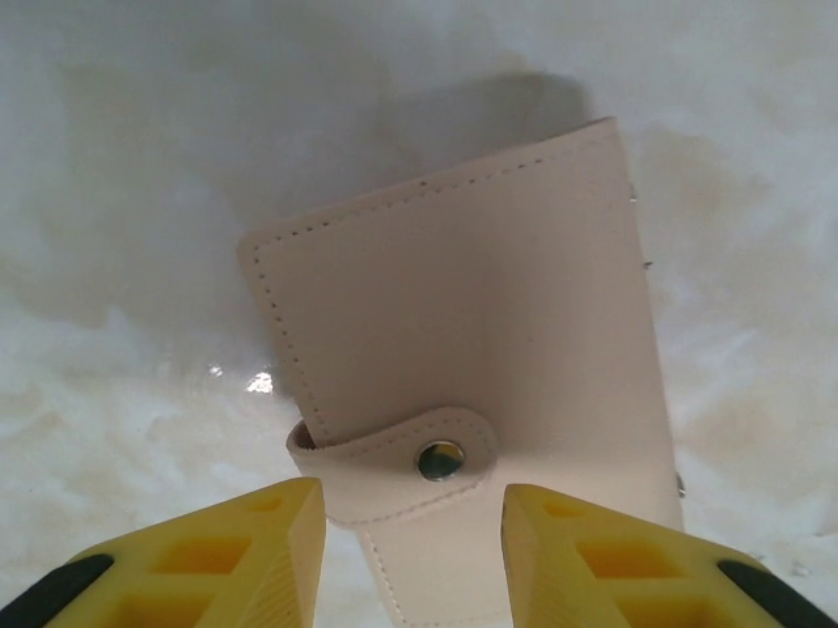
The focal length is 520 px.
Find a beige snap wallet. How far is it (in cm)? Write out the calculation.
Location: (458, 314)
Opposite edges: (288, 446), (653, 341)
Size in pixels = sqrt((653 - 288)^2 + (446 - 341)^2) = 380 px
Actual size: about 6.8 cm
Distance from the camera = focal length * actual size / size in pixels = 520 * 6.8 / 380 = 9.3 cm
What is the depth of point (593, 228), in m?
0.09
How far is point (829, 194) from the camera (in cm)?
11.3
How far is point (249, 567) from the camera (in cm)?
6.2
